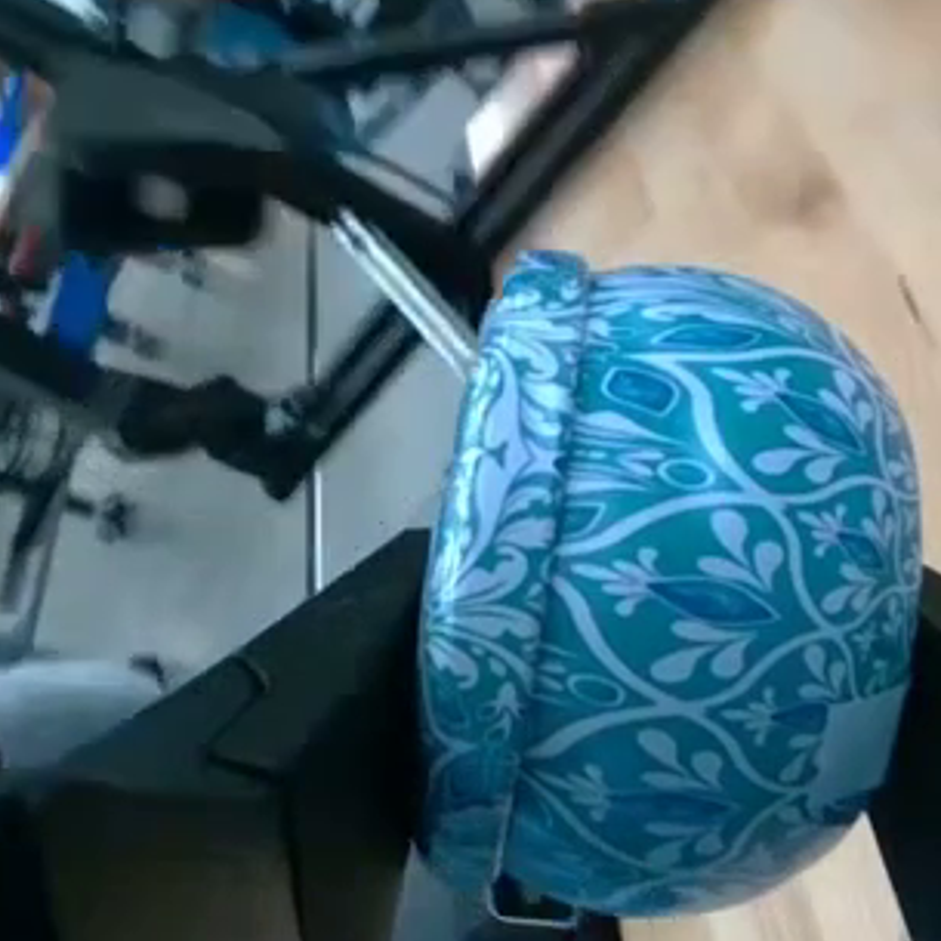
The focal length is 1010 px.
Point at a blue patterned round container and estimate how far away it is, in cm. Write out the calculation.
Pixel: (667, 590)
Edge pixels: (424, 571), (918, 626)
Size in the image = √((918 - 424)² + (626 - 571)²) = 497 px
Actual size ≈ 3.9 cm
Distance from the camera = focal length × actual size / size in the image = 1010 × 3.9 / 497 = 7.9 cm
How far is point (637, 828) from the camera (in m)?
0.077
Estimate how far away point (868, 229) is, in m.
0.435
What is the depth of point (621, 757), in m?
0.076
